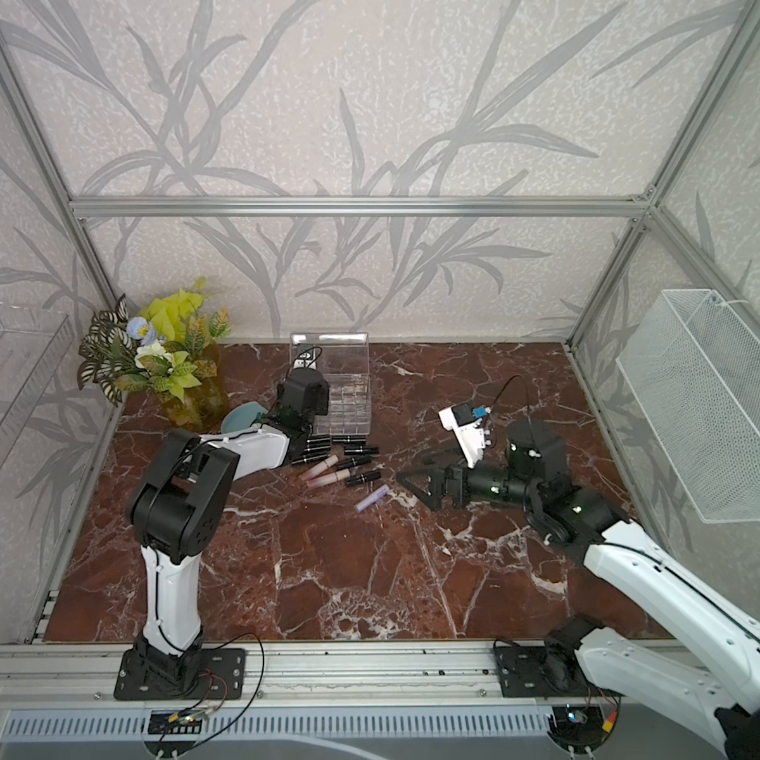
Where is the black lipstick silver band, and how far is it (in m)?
(355, 481), 0.967 m
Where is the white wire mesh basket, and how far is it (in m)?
(748, 449), 0.617 m
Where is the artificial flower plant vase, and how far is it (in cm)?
(168, 348), 90.8 cm
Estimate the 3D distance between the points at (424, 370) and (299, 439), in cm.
50.8
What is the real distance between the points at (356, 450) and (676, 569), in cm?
60.7
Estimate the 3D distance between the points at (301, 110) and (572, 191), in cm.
57.5
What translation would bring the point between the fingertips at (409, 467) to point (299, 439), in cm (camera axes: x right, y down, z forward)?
-17.6, -4.0, 3.0
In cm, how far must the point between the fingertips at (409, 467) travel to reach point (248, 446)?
26.1
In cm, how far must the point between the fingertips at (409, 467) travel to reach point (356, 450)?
28.1
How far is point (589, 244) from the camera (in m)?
1.060
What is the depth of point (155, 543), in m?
0.557
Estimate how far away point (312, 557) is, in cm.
87.5
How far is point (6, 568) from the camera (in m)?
0.812
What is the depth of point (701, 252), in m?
0.849
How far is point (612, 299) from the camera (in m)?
1.126
